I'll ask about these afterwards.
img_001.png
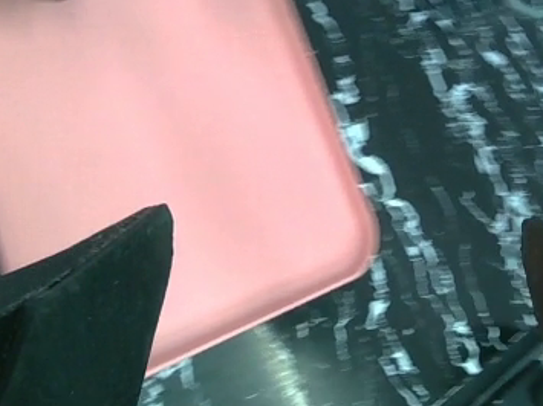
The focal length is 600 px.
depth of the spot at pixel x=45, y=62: 33.6 cm
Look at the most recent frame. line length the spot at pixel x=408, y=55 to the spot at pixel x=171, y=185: 25.3 cm
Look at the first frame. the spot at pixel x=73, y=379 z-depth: 10.4 cm
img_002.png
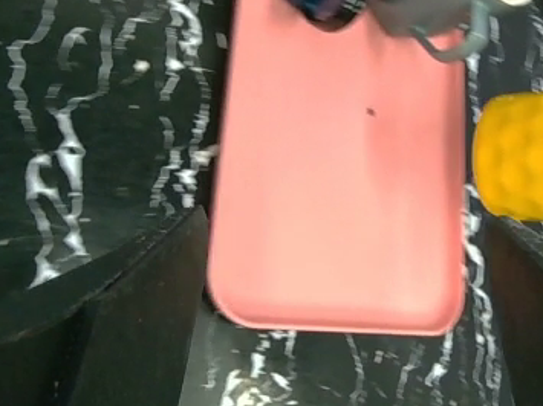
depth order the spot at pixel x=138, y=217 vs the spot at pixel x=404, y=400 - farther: the spot at pixel x=404, y=400
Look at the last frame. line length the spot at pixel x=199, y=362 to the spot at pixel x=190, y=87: 16.3 cm
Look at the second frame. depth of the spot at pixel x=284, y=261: 39.3 cm
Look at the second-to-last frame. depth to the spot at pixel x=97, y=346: 11.2 cm
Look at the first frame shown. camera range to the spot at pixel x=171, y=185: 35.5 cm
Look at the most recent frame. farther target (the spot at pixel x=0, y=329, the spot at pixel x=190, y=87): the spot at pixel x=190, y=87
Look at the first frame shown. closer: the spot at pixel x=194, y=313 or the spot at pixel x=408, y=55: the spot at pixel x=194, y=313
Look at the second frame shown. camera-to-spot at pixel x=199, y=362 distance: 35.7 cm
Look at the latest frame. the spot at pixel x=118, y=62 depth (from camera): 35.3 cm
